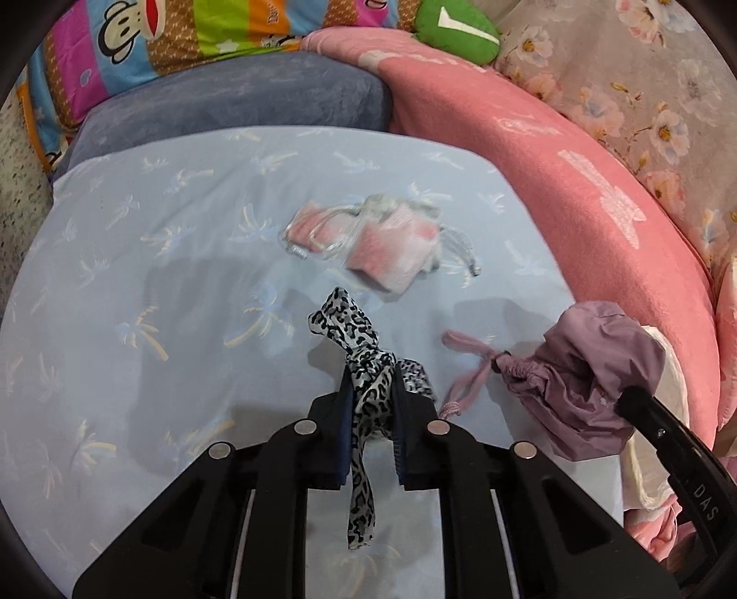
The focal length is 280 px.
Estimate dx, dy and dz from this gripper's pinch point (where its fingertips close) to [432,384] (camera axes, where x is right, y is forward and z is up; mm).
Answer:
(38, 46, -19)

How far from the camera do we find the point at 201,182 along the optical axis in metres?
0.226

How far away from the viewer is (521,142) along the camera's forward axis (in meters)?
0.359

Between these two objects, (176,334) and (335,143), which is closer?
(176,334)

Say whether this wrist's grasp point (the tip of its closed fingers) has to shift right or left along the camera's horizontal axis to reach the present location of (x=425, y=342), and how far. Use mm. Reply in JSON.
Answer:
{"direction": "right", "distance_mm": 35}

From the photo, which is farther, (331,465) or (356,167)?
(356,167)

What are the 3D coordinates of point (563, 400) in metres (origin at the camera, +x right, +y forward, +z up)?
(0.102, 0.121, -0.053)

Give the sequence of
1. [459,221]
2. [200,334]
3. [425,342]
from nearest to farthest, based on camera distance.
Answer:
[200,334] < [425,342] < [459,221]

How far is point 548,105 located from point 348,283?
1127mm

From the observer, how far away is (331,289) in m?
0.196

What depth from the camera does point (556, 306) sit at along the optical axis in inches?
9.51

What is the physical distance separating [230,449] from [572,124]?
1096 mm

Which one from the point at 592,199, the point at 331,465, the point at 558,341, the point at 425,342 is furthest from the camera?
the point at 592,199

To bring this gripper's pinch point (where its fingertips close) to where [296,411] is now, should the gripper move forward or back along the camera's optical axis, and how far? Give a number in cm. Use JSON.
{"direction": "forward", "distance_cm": 2.0}

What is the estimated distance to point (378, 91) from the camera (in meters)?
0.522

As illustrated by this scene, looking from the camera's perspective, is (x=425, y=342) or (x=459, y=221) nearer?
(x=425, y=342)

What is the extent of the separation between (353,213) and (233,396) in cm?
16.0

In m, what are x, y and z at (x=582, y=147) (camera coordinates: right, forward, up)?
(0.519, 0.488, 0.384)

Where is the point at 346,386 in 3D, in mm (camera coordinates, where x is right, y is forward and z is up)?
(-10, 100, -31)

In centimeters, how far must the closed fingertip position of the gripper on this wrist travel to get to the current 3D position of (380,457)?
5.8

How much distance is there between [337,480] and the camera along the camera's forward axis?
63mm

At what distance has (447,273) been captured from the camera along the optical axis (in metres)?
0.228

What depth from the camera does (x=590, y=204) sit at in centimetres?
31.5

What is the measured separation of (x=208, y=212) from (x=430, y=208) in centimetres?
19.2

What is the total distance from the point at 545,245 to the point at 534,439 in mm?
225

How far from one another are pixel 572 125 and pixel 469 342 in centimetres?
93.9

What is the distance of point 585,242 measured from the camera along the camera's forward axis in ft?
1.095
